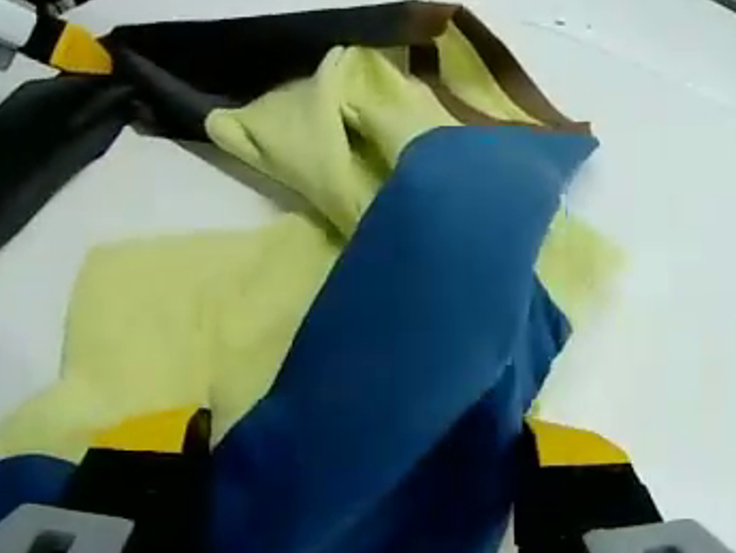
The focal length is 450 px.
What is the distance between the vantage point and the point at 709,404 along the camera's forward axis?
12.6 centimetres

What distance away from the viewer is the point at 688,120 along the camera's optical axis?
0.242 m

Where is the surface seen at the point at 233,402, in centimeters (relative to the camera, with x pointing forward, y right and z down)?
(11.9, -3.7, 3.6)

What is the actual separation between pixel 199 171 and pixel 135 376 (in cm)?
10.4

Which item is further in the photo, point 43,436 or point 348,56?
point 348,56

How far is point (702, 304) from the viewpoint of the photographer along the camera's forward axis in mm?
152

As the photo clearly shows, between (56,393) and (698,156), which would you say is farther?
(698,156)

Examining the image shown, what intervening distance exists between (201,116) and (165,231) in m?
0.065

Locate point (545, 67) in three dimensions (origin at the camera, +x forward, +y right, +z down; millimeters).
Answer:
(270, 125, -140)

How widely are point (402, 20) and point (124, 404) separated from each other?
0.629 feet

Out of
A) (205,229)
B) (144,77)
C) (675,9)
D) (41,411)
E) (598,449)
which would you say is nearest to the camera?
(598,449)

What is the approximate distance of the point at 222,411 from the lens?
4.62 inches

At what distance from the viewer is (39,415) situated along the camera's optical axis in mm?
112

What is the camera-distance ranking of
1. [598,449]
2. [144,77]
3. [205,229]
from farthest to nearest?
[144,77] → [205,229] → [598,449]

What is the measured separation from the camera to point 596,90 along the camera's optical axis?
10.03 inches

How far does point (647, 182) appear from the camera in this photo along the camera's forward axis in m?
0.198

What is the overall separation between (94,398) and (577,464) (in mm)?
132

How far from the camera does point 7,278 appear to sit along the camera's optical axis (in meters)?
0.150

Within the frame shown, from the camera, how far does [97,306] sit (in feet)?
0.458

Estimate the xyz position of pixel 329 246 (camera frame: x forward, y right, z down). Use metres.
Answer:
(0.155, -0.013, -0.010)

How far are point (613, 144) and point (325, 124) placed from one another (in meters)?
0.164

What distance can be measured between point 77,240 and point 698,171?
0.325 meters

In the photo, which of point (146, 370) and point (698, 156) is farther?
point (698, 156)
